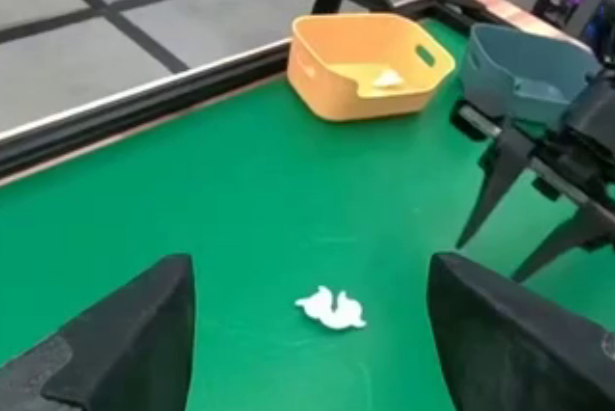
| the shallow orange-yellow plastic bin span across | 17.4 cm. |
